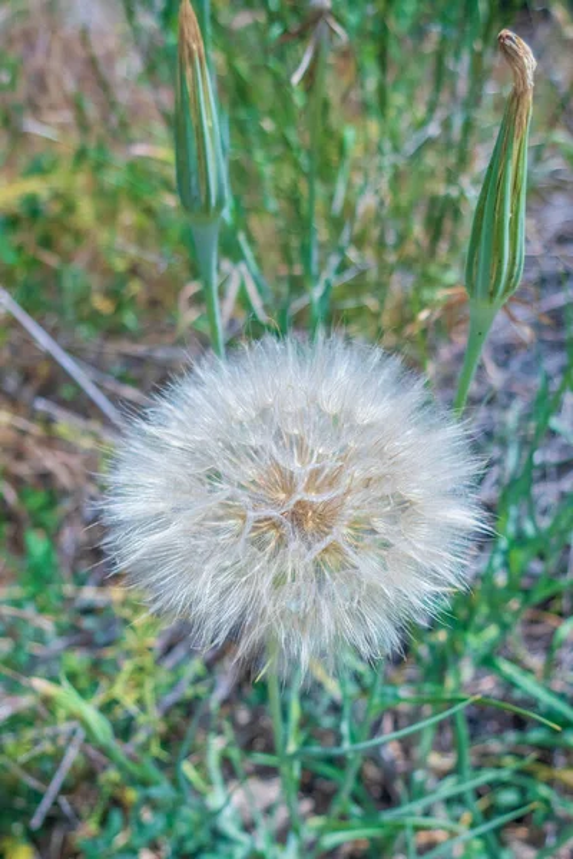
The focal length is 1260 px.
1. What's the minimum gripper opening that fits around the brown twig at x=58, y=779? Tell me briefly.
About 0.3 cm across.
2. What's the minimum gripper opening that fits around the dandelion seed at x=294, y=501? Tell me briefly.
About 9.0 cm across.
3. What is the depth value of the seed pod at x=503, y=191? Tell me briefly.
Somewhere near 29.1 cm.
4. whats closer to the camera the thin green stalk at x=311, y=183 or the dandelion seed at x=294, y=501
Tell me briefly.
The dandelion seed sits closer.
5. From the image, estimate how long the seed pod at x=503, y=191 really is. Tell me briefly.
6.3 cm or so.
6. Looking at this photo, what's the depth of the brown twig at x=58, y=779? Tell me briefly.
Estimated at 44.1 cm.
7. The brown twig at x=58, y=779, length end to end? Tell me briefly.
That's around 3.9 cm.
